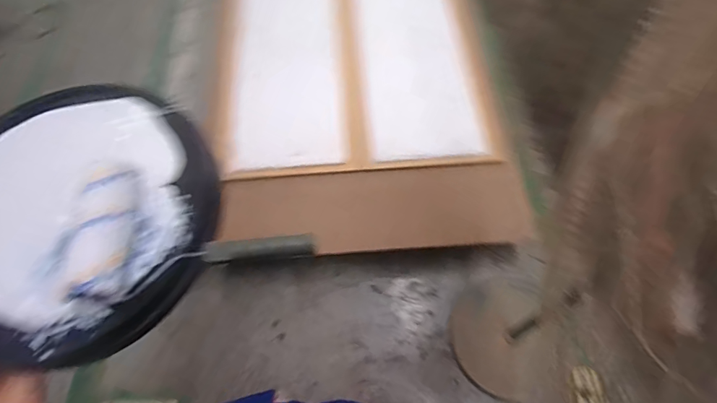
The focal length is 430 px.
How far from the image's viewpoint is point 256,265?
1570 millimetres

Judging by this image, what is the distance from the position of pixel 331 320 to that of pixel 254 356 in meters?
0.288

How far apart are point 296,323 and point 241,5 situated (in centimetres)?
194.4

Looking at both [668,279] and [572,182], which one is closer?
[668,279]

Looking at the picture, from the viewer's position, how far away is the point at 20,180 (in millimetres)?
529

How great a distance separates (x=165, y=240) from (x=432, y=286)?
50.01 inches

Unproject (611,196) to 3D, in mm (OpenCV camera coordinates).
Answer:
(845, -16, 1422)

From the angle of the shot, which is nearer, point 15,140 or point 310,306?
point 15,140

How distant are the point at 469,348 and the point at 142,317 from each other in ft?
4.227

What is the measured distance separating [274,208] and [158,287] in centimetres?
117.9

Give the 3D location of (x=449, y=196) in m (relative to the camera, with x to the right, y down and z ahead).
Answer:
(0.341, -0.020, 1.600)

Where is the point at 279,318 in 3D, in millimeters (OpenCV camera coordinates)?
(-284, 421, 1524)

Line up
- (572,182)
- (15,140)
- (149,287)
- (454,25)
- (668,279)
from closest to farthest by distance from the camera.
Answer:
(149,287), (15,140), (668,279), (572,182), (454,25)

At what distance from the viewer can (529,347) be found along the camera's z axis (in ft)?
4.704

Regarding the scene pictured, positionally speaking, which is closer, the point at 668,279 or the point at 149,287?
the point at 149,287

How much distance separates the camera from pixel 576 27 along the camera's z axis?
224.3 cm

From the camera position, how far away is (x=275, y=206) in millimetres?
1573

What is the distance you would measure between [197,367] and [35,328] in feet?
3.706

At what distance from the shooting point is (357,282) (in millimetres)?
1588

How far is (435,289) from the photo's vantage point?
1.571 m

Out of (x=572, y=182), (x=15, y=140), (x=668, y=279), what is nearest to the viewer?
(x=15, y=140)

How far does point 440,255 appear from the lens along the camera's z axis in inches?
62.95

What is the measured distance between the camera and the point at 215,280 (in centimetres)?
154.0
